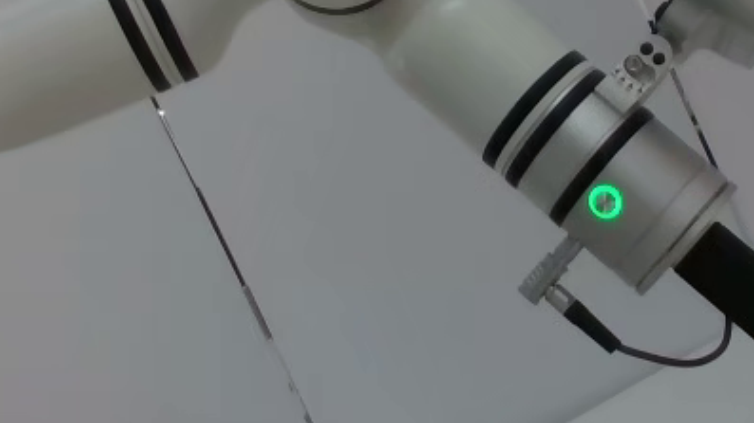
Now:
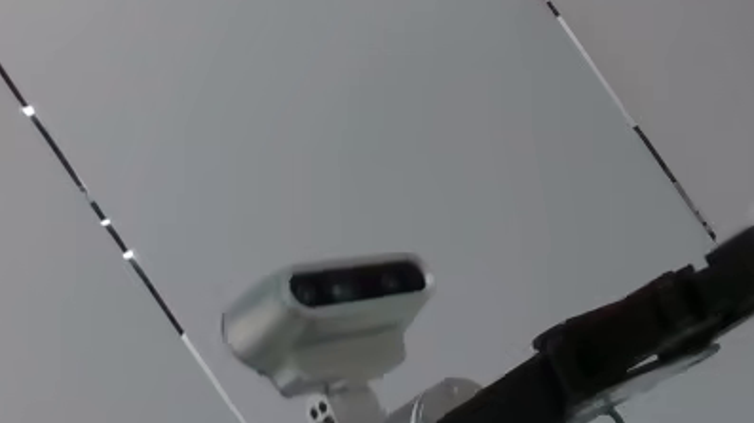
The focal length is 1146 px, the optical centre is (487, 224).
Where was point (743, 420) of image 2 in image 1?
[692, 310]
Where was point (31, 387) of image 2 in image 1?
[13, 155]
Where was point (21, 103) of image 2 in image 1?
out of view
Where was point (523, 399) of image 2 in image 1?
moved
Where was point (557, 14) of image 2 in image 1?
out of view
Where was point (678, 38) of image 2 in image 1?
out of view
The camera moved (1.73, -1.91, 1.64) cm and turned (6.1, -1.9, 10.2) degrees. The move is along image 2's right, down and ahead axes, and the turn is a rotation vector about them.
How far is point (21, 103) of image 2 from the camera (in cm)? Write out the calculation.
Same point in image 1: out of view, so can't triangulate
Depth ≈ 86.1 cm
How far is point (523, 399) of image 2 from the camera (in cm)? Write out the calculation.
Same point in image 1: it moved, so can't triangulate
Depth ≈ 39.9 cm
